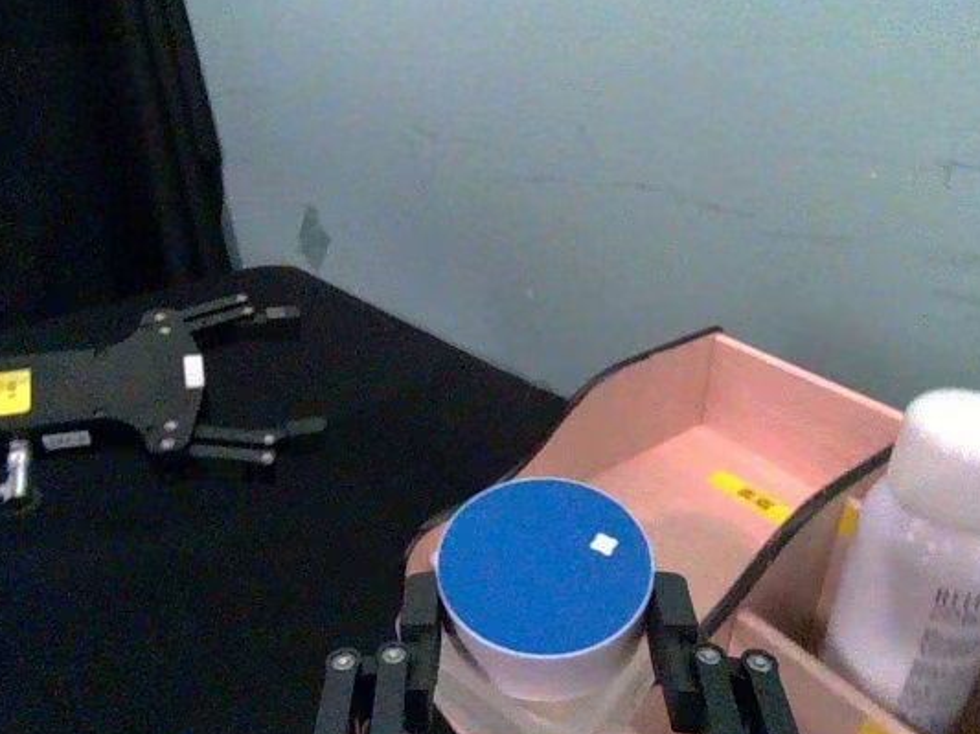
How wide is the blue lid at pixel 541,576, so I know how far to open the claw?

Something like 44 millimetres.

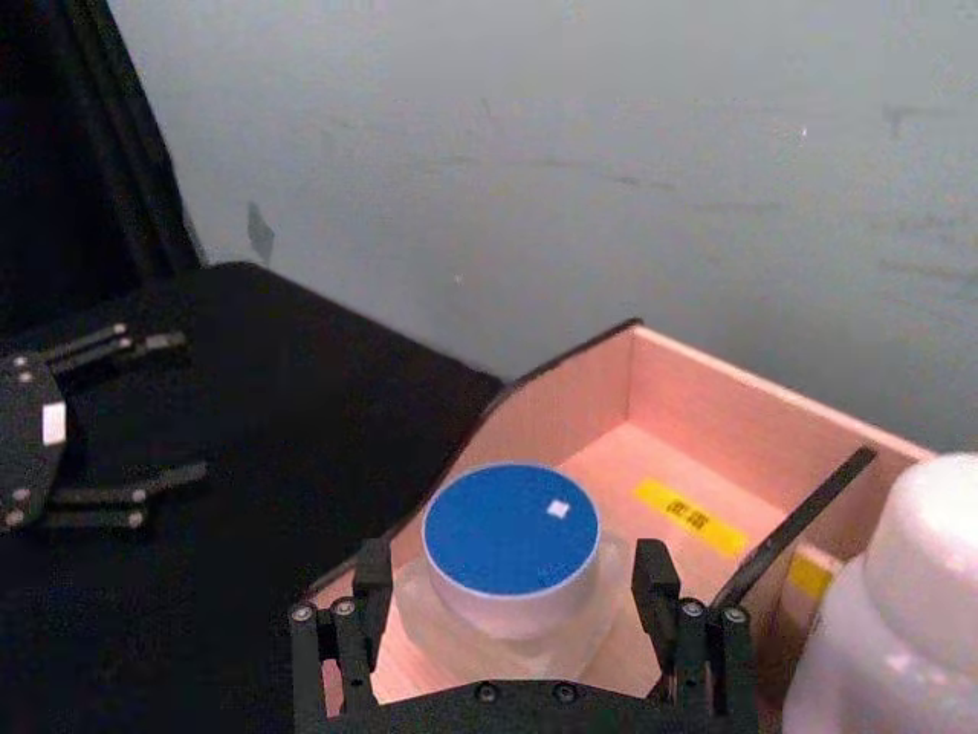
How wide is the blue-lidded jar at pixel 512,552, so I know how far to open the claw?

Something like 43 millimetres.

